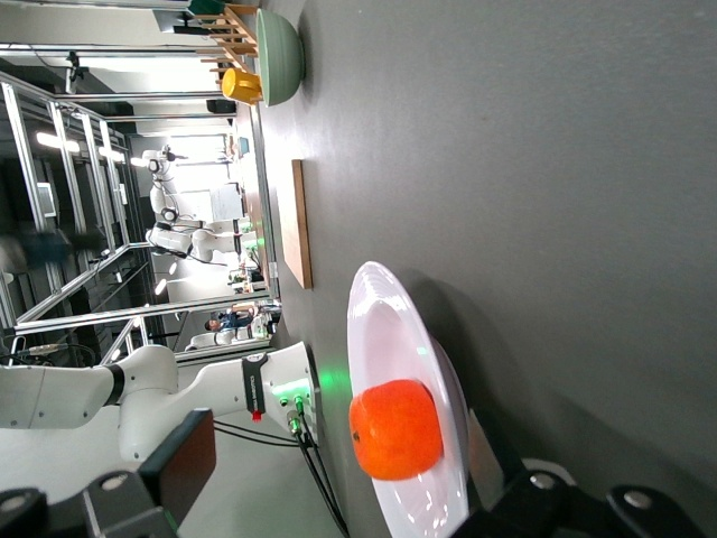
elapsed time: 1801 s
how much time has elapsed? 1801 seconds have elapsed.
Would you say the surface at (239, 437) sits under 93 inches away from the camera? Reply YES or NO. YES
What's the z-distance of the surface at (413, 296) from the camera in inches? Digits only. 13.0
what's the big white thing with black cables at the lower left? a robot arm
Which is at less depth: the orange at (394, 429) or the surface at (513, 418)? surface at (513, 418)
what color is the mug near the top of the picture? yellow-orange
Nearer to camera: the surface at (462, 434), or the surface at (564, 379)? surface at (564, 379)
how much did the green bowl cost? can't tell the bowl's price from a photo.
